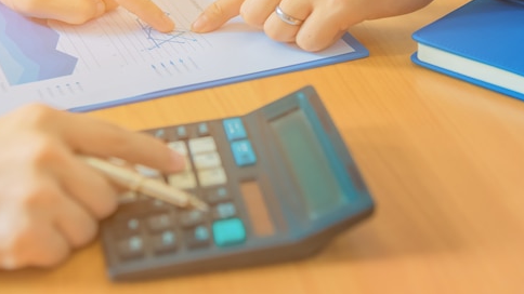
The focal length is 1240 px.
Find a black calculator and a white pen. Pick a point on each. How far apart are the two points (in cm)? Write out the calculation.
Black calculator: pixel (244, 192), depth ≈ 68.3 cm
White pen: pixel (94, 162), depth ≈ 67.0 cm
Offset in the image plane ≈ 8.3 cm
Depth offset = 68.3 - 67.0 = 1.3 cm
Straight-line distance = sqrt(offset in the image plane^2 + depth offset^2) = sqrt(8.3^2 + 1.3^2) = 8.4 cm
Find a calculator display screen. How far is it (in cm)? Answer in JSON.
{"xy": [308, 163], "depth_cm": 69.2}
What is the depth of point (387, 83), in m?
0.812
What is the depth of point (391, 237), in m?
0.676
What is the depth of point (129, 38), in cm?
86.8
